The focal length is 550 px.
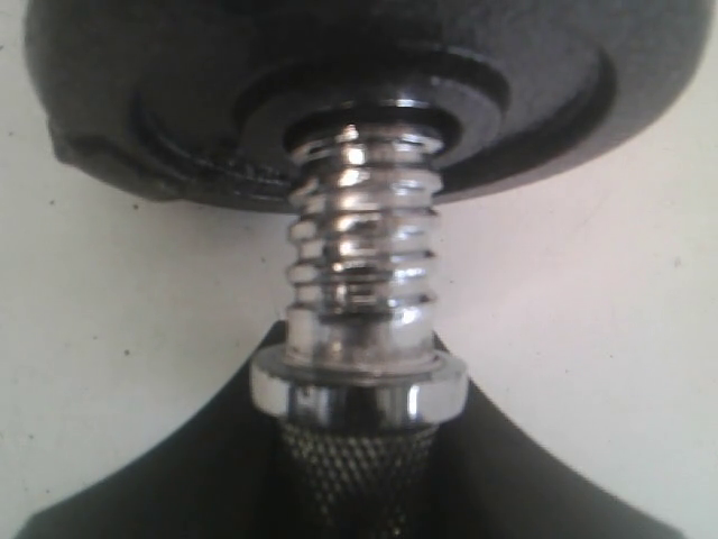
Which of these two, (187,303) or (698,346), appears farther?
(698,346)

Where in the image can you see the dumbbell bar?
(359, 258)

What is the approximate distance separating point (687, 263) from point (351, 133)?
0.168 m

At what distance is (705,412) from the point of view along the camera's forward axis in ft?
0.645

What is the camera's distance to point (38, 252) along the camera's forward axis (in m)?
0.126

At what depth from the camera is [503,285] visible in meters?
0.173

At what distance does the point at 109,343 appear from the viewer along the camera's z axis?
13.0 centimetres

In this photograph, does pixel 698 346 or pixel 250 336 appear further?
pixel 698 346

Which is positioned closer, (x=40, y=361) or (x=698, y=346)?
(x=40, y=361)

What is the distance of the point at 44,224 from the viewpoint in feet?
0.414

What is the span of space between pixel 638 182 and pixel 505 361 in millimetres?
82

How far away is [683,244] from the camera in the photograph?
0.199 meters

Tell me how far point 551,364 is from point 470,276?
40 mm

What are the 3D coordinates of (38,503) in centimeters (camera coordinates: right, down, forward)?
(-7.0, 5.6, 12.2)

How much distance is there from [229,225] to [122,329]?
35 millimetres

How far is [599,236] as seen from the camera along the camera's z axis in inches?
7.35

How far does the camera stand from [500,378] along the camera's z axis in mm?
169

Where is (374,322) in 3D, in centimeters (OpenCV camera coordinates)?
(0.2, 1.1, 8.0)
